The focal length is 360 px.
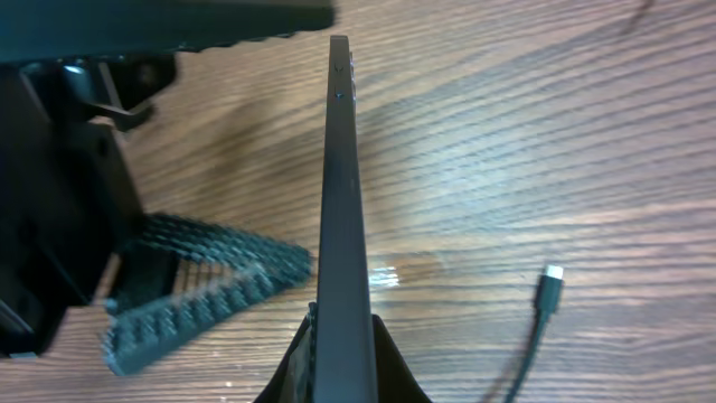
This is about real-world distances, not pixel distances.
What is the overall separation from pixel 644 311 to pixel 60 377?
411 mm

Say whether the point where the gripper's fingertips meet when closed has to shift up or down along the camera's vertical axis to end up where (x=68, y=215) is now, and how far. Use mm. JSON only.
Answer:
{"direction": "up", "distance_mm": 30}

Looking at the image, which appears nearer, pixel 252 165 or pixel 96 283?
pixel 96 283

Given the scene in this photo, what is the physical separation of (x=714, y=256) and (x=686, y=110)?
86mm

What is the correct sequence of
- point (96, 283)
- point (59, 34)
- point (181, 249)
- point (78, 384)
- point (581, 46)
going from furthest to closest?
point (78, 384) → point (581, 46) → point (181, 249) → point (96, 283) → point (59, 34)

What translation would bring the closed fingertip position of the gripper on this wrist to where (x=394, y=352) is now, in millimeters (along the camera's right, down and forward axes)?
(8, -5, -23)

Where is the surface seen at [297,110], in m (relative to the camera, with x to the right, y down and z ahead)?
(-0.043, -0.067, 0.272)

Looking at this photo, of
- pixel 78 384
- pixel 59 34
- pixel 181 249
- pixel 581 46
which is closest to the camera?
pixel 59 34

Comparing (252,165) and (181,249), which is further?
(252,165)

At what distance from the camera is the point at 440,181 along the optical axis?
24.0 cm

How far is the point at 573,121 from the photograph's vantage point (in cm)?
22.7

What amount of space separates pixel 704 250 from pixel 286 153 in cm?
26.2

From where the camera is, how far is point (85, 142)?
4.71 inches

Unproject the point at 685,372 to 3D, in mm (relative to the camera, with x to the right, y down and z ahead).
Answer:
(179, 93, 195)

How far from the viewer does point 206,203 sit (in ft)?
0.910

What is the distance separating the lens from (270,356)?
0.815 ft

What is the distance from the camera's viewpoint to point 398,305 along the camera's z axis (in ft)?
0.769

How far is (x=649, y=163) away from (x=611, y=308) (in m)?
0.089

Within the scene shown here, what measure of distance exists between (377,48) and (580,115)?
143 millimetres

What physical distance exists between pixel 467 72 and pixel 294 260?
17.9 centimetres

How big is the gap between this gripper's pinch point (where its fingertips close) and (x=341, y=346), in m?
0.034

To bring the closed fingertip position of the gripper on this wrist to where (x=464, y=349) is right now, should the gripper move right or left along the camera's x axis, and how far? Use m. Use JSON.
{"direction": "right", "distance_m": 0.068}

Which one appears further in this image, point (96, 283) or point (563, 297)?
point (563, 297)

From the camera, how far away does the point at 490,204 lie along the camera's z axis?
23.1 cm

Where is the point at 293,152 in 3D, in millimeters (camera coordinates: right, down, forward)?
(-45, -35, 267)

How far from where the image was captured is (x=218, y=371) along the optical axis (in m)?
0.255

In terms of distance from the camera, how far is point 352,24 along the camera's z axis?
0.893 feet
